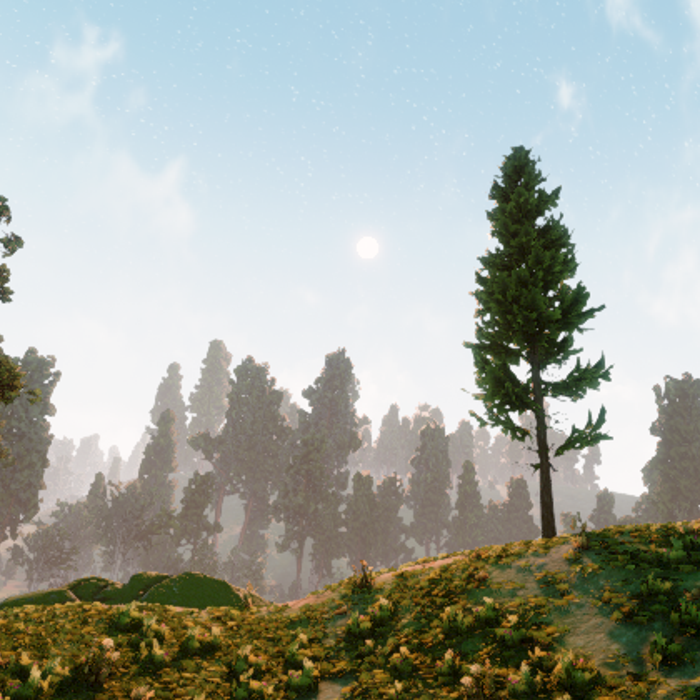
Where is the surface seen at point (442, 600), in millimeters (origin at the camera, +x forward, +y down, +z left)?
(12839, 6193, -2310)

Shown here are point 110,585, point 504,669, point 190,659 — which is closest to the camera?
point 504,669

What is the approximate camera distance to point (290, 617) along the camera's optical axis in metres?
14.3

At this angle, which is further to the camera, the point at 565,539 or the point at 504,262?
the point at 504,262

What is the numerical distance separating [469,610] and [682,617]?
4.72 meters

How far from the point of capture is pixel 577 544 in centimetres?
1349

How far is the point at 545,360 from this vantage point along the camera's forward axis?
2009cm

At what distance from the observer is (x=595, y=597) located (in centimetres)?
1082

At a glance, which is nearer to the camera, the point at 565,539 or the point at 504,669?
the point at 504,669

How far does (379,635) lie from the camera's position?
12.3 metres

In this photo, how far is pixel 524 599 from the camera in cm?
1180

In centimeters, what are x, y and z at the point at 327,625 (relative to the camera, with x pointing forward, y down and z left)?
(1356, 714, 54)

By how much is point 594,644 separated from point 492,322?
12.9m

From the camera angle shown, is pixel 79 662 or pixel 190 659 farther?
pixel 190 659

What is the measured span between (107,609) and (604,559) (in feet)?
39.9

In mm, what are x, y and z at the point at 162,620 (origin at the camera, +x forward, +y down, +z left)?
(13005, 6648, 4536)

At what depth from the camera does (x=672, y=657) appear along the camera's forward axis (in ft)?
25.9

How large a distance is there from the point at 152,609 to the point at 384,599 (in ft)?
19.6

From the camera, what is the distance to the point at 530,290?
61.4ft

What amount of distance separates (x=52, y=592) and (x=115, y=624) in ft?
22.4

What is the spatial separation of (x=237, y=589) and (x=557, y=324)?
1511 centimetres

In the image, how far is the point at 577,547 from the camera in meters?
13.4

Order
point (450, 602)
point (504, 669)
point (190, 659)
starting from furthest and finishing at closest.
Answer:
point (450, 602), point (190, 659), point (504, 669)
